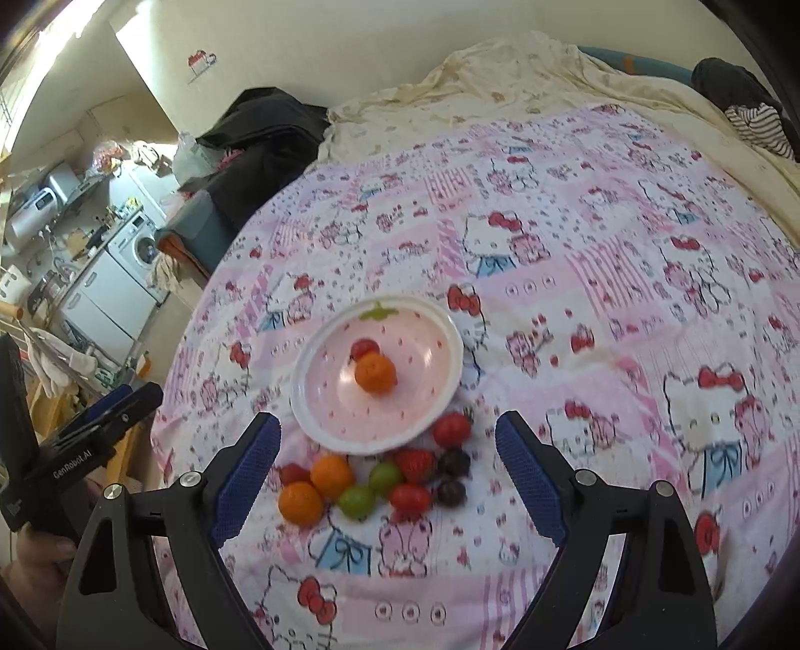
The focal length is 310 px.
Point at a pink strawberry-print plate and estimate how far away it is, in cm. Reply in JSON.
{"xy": [415, 332], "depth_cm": 35.9}
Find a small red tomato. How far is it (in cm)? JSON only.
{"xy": [451, 429], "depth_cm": 25.1}
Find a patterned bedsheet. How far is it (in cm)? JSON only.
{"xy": [620, 294], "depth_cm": 25.3}
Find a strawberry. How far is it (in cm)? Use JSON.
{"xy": [418, 463], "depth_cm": 24.0}
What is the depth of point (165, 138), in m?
2.10
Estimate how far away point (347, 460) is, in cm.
28.9
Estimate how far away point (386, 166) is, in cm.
71.1
